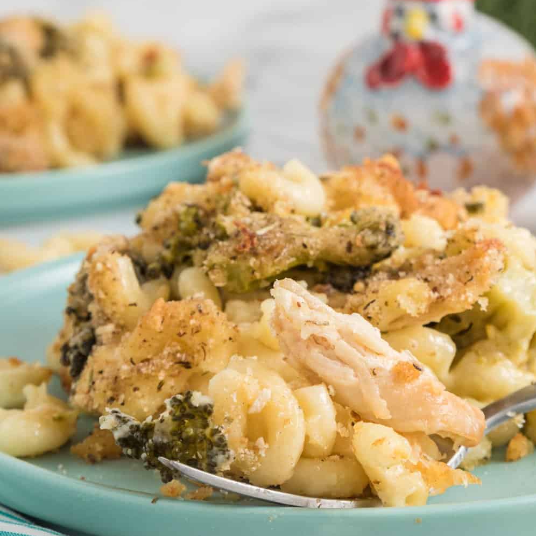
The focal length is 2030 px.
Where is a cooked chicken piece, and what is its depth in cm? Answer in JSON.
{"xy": [368, 369], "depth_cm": 47.3}
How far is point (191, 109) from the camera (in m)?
0.818
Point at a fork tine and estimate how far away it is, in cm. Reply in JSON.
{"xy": [265, 492], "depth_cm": 46.5}
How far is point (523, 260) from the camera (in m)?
0.532
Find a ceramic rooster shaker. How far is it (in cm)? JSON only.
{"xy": [443, 83], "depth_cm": 69.7}
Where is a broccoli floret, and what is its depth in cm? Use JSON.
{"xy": [173, 435], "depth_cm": 46.7}
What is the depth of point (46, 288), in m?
0.600
